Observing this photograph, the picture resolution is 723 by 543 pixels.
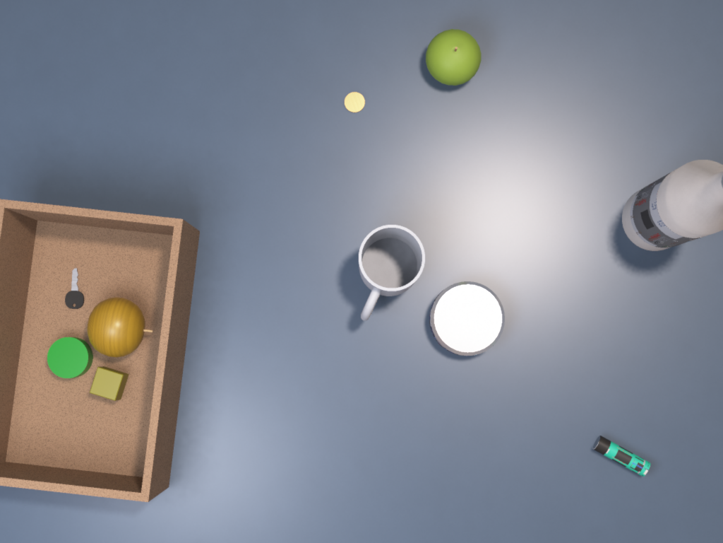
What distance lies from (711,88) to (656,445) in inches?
16.77

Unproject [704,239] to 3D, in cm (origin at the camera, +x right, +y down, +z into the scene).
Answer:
(40.5, -3.8, 126.6)

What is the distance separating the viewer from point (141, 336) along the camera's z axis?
1218mm

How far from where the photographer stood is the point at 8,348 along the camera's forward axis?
121.4 centimetres

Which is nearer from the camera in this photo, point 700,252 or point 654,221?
point 654,221

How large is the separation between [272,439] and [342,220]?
269 mm

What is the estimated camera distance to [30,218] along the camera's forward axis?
123.8 centimetres

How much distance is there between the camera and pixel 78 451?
4.093 feet

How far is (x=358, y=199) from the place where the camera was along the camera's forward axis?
127.0cm

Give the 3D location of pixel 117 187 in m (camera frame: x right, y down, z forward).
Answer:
(-0.289, -0.099, 1.272)

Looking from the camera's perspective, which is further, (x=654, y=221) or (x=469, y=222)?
(x=469, y=222)

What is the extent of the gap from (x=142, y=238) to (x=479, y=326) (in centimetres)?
40.7

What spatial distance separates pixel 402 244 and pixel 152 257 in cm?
29.5

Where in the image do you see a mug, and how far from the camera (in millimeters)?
(389,263), 1261 millimeters

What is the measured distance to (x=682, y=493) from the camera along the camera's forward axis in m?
1.246

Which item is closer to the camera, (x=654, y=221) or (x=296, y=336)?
(x=654, y=221)

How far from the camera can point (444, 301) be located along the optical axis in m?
1.227

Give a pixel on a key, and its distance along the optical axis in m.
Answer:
(74, 293), 1.257 m

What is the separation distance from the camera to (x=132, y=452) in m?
1.247
